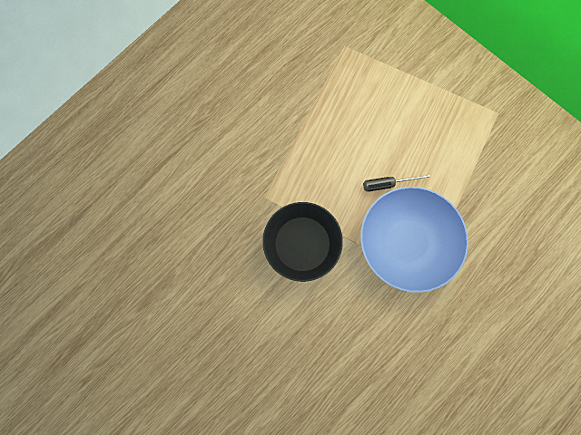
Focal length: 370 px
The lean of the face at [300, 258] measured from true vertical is 90 deg.
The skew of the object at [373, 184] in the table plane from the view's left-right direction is 9 deg.
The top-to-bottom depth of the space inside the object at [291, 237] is 5.2 cm.
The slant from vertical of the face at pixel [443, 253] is 53 deg.
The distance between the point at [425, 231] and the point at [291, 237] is 25.7 cm.
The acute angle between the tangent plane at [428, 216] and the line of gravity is 57 deg.
